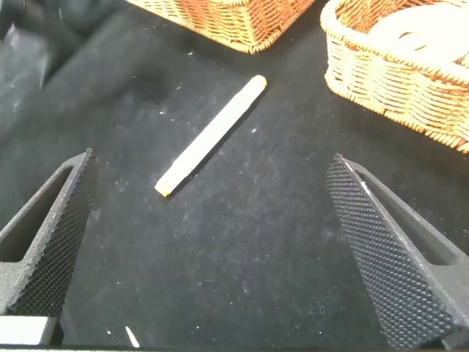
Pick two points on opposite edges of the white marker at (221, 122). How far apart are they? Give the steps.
Real size ≈ 15.5 cm
Opposite edges: (159, 192), (263, 77)
Apparent size = √((263 − 159)² + (192 − 77)²) = 155 px
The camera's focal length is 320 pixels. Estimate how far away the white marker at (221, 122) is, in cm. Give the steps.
Distance = focal length × real size ÷ apparent size = 320 × 15.5 ÷ 155 = 32.0 cm
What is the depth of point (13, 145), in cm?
46.4
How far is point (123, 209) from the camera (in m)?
0.323
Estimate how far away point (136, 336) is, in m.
0.255
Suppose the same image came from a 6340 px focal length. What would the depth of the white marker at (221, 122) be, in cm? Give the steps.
Distance = focal length × real size ÷ apparent size = 6340 × 15.5 ÷ 155 = 634.0 cm
